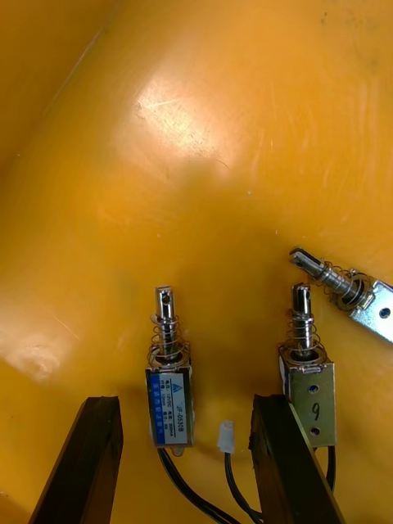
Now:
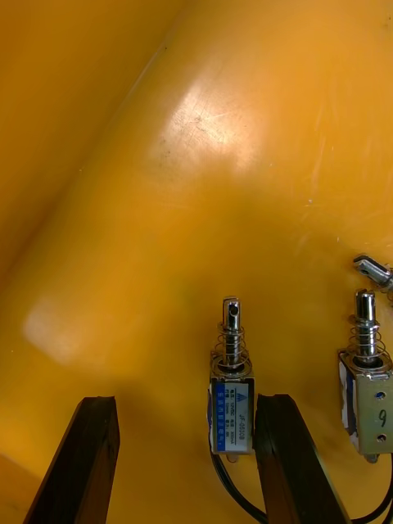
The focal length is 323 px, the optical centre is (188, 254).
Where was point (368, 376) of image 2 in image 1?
[302, 369]
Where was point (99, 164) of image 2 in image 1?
[37, 149]
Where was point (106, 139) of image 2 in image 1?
[45, 123]
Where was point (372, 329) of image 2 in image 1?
[308, 322]
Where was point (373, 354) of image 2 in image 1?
[309, 347]
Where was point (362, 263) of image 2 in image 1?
[296, 255]
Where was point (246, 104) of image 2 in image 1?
[185, 94]
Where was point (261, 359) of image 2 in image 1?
[201, 353]
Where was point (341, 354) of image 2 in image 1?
[280, 348]
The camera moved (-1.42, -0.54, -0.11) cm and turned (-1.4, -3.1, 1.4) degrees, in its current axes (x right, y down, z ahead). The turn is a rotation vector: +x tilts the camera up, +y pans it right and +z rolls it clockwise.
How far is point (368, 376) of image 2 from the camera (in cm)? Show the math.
Same point in image 1: (302, 369)
Lens distortion: small
Without the rotation = (302, 369) rotated by (1.4, 3.1, -1.4) degrees = (324, 359)
Parallax in x = 324 - 368 = -44 px
Pixels from centre = 324 - 188 = 136 px
Depth = (focal length · move right - pixels from centre · move ahead) / parallax = (323 · (-1.42) - 136 · (-0.11)) / (-44) = (-458.66 - (-14.96)) / (-44) = -443.7 / (-44) = 10.1 cm
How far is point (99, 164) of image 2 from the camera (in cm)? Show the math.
Same point in image 1: (37, 149)
Lens distortion: small
Without the rotation = (37, 149) rotated by (1.4, 3.1, -1.4) degrees = (54, 146)
Parallax in x = 54 - 99 = -45 px
Pixels from centre = 54 - 188 = -134 px
Depth = (focal length · move right - pixels from centre · move ahead) / parallax = (323 · (-1.42) - (-134) · (-0.11)) / (-45) = (-458.66 - 14.74) / (-45) = -473.4 / (-45) = 10.5 cm
